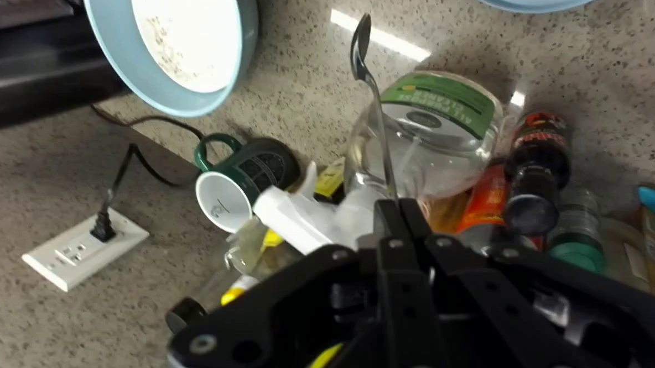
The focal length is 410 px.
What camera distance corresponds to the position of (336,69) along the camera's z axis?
46.6 centimetres

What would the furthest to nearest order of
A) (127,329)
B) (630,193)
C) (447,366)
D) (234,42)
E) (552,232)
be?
(234,42)
(127,329)
(630,193)
(552,232)
(447,366)

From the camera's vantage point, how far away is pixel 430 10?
0.39 metres

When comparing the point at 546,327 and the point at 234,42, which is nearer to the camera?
the point at 546,327

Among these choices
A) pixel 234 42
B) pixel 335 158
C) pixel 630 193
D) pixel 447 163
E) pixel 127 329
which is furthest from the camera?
pixel 335 158

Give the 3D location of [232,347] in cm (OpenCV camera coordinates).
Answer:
(-2.0, 3.4, 8.5)

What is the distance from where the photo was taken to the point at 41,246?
1.535 ft

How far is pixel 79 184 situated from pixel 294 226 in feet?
1.58

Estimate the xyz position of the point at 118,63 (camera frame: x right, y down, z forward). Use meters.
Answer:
(-0.254, -0.146, 0.493)

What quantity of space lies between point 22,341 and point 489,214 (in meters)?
0.45

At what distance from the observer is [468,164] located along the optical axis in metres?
0.32

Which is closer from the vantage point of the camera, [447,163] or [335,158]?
[447,163]

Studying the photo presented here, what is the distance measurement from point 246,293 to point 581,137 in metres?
0.38

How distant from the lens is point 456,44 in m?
0.40

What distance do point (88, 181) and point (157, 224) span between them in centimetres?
12.7

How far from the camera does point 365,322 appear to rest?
12.6 cm

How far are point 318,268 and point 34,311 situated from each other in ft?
1.43

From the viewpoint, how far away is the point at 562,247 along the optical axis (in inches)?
12.49

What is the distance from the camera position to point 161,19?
502mm

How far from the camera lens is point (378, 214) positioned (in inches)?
6.25

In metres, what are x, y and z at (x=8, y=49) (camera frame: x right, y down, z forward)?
(-0.374, -0.158, 0.477)

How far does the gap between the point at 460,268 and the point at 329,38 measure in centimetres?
39.0

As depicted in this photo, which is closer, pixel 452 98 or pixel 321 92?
pixel 452 98
